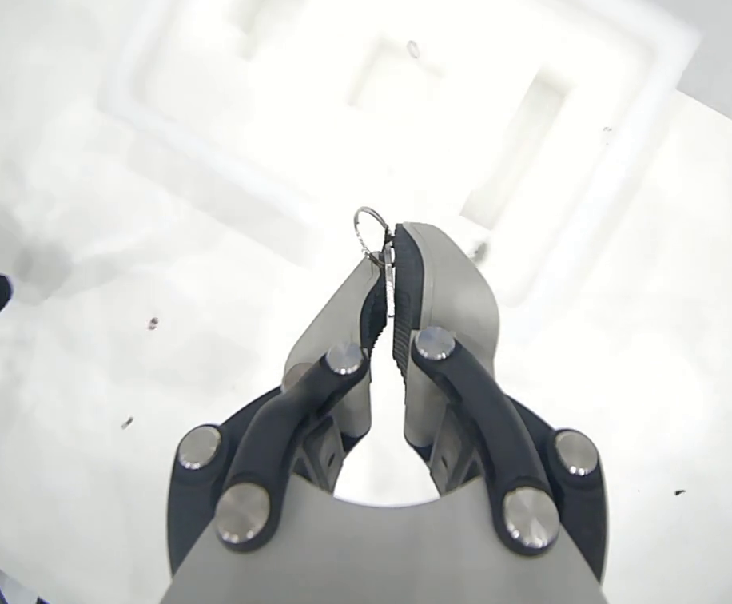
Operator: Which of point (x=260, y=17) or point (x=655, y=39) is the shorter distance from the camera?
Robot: It looks like point (x=655, y=39) is nearer.
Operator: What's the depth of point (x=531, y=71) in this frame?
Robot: The camera is 193 millimeters from point (x=531, y=71).
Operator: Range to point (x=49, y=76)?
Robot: 271 millimeters.
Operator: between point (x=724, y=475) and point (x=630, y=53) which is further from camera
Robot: Point (x=724, y=475) is more distant.
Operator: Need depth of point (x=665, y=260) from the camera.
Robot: Somewhere near 232 millimeters.
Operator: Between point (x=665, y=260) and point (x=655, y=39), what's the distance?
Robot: The distance is about 138 millimeters.
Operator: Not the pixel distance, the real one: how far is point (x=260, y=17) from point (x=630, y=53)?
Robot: Roughly 218 millimeters in a straight line.
